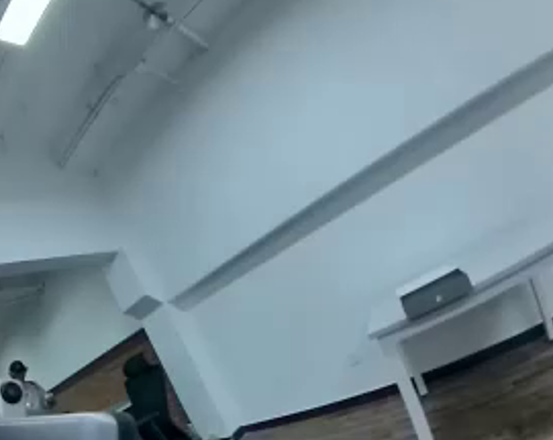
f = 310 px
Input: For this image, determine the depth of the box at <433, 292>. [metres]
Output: It's about 0.98 meters away.
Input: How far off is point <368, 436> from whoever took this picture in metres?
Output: That's 1.57 meters.
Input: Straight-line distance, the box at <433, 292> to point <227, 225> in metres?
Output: Around 1.57 meters.
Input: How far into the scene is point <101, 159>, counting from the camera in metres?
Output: I'd estimate 2.70 meters.
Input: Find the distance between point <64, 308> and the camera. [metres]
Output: Close to 3.00 meters.
